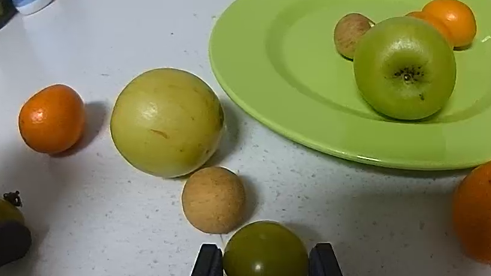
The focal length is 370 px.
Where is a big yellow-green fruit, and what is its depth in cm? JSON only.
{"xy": [168, 117], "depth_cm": 14.3}
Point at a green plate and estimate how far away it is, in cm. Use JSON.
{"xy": [275, 60], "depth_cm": 21.3}
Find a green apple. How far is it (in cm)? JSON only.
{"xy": [404, 65], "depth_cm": 14.8}
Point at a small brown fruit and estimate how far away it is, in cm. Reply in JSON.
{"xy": [351, 27], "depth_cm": 19.7}
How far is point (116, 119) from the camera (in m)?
0.150
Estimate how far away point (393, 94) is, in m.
0.155
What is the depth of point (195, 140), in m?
0.148
